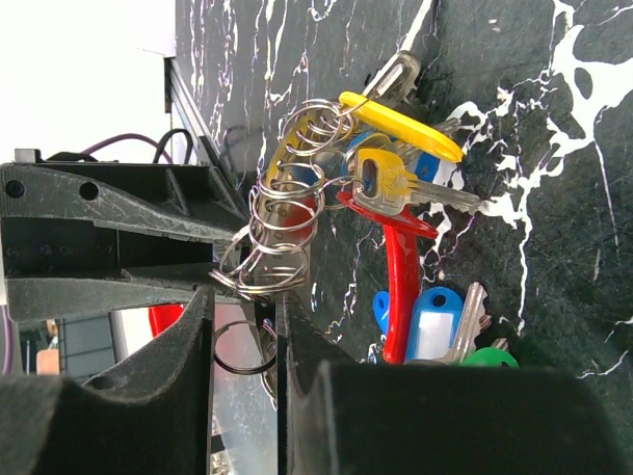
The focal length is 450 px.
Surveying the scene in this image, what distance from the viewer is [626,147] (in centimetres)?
13.4

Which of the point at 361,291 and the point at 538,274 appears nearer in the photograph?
the point at 538,274

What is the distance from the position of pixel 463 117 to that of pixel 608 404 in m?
0.111

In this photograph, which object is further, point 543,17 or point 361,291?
point 361,291

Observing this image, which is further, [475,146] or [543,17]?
[475,146]

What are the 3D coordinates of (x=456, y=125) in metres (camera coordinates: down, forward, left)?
(-0.045, 0.188, -0.056)

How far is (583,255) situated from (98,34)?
0.691 m

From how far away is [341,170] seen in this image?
16.8 centimetres

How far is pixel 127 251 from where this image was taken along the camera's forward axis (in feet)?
0.708

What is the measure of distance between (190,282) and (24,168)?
0.289ft

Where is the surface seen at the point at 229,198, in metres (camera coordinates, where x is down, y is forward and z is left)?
(-0.019, 0.214, 0.042)

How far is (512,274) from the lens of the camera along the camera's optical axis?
174 millimetres

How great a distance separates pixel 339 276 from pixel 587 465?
265mm

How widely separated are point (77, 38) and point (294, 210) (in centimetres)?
63.8

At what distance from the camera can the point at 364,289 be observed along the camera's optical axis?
0.269 metres

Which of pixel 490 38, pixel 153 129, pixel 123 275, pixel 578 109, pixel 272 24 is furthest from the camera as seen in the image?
pixel 153 129

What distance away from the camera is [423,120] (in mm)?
201

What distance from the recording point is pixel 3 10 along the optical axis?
560 mm

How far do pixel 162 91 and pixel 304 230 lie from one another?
669 mm

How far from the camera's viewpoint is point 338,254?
292 millimetres

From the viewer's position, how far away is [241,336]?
53.5 cm

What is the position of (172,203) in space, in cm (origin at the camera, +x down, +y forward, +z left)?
(-1.7, 21.5, 7.1)

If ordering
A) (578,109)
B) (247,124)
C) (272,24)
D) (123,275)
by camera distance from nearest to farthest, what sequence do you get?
(578,109) < (123,275) < (272,24) < (247,124)
